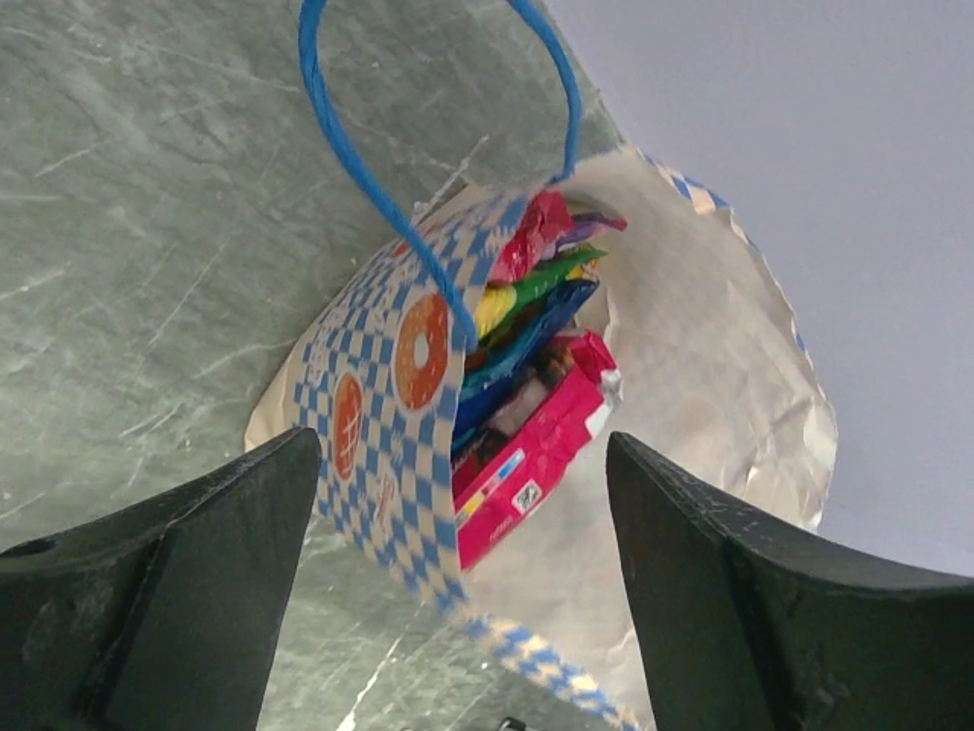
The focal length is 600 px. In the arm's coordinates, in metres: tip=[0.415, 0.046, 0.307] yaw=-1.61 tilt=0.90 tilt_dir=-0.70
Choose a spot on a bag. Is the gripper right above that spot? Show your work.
Bag: pixel (691, 312)
Where the gripper would land: (211, 326)
Offset right in the picture ≈ 0.252 m
Offset up in the picture ≈ 0.006 m
Picture right, in the arm's axes = (cos(yaw), sin(yaw)) = (cos(-1.61), sin(-1.61)) = (-0.039, -0.999)
Picture up, in the arm's axes = (-sin(yaw), cos(yaw)) = (0.999, -0.039)
Move = offset right × picture right + offset up × picture up = 0.252 × (-0.039, -0.999) + 0.006 × (0.999, -0.039) = (-0.004, -0.252) m
Target = tip + move = (0.415, 0.046) + (-0.004, -0.252) = (0.411, -0.206) m
Distance to move = √((-0.004)² + (-0.252)²) = 0.252 m
Lined up (within 0.02 m)? 0.252 ≥ 0.02, so no
